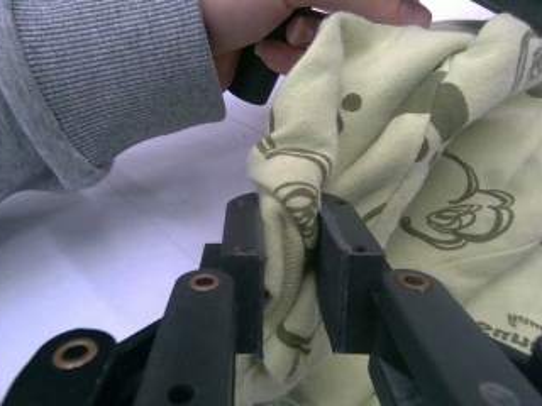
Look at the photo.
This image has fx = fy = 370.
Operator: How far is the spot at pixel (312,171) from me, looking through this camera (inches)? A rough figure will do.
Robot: roughly 4in
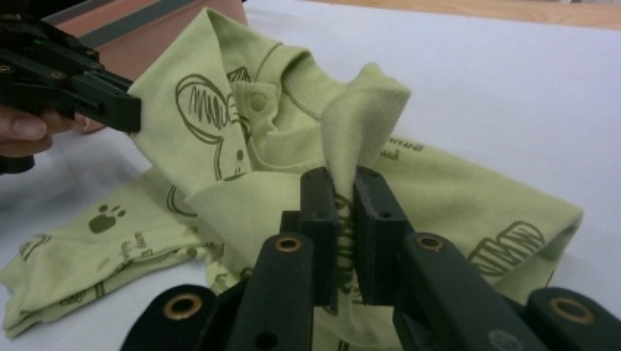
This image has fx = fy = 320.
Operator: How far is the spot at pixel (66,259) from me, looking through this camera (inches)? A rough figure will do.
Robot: roughly 8in
